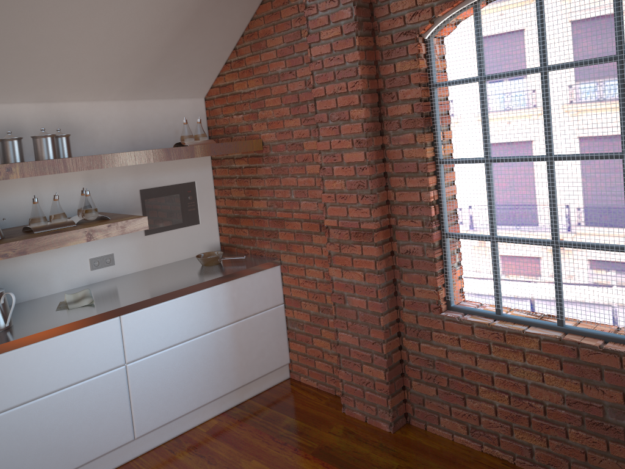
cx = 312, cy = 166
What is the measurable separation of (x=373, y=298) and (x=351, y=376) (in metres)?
0.55

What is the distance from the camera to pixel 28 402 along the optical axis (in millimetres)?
2625

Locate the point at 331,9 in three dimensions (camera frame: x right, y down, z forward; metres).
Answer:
(0.11, -0.88, 3.00)

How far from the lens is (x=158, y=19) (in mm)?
3267

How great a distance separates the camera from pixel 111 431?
2.90m

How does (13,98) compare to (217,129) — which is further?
(217,129)

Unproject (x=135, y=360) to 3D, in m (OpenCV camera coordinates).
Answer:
(-0.99, 1.08, 3.01)

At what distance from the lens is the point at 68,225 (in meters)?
3.00

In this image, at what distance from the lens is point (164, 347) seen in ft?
10.3

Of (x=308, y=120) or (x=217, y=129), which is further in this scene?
(x=217, y=129)

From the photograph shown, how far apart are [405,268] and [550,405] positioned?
943 millimetres

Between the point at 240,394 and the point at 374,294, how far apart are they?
125 centimetres

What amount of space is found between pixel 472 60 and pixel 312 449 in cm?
454

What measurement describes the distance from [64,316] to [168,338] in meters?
0.59

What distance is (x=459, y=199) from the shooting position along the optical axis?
6.33 meters

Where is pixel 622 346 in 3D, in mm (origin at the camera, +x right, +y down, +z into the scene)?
(1314, 762, 2278)

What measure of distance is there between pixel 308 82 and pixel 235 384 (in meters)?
2.00

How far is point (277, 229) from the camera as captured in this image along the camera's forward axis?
377 cm

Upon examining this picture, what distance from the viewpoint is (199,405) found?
129 inches

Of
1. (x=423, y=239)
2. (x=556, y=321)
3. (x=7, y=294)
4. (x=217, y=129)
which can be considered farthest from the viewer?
(x=217, y=129)

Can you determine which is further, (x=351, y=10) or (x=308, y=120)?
(x=308, y=120)

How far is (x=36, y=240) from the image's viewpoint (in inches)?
107

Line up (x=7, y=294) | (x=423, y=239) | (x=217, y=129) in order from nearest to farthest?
(x=423, y=239), (x=7, y=294), (x=217, y=129)
